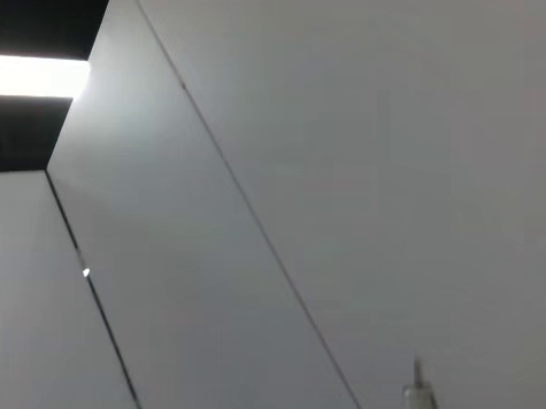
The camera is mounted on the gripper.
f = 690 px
Work out how far point (389, 46) is from the camera's viewpoint. Give it in inches. Number only.
Answer: 24.6
Between point (59, 188) and point (71, 341), which is further from where the shot was taken?
Answer: point (59, 188)
In terms of depth, which comes first from the camera: point (516, 160) or point (47, 201)?
Answer: point (516, 160)
What's the camera's distance to point (439, 373)? Give it in inches. Number only.
Answer: 23.6
